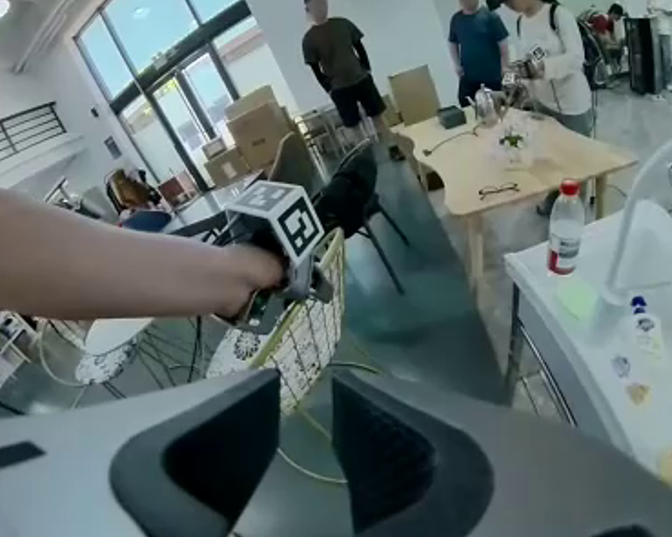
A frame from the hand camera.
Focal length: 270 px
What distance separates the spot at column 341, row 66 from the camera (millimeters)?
Roughly 2081 millimeters.

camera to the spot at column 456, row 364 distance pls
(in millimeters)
Maybe 973 millimeters.

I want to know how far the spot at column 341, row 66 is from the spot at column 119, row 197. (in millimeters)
It comes to 5046 millimeters.

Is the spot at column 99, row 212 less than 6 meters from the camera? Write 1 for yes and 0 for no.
1

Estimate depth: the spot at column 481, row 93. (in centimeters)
131.2 centimeters.

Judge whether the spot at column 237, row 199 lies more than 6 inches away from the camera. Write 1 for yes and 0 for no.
1

